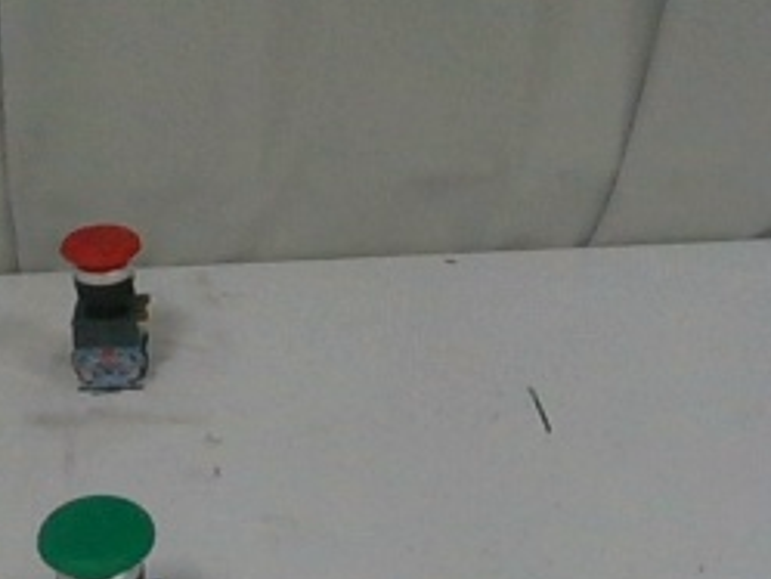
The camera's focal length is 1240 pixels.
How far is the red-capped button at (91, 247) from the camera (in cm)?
58.0
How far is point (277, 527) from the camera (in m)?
0.516
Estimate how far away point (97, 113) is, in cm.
64.7
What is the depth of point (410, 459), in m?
0.555
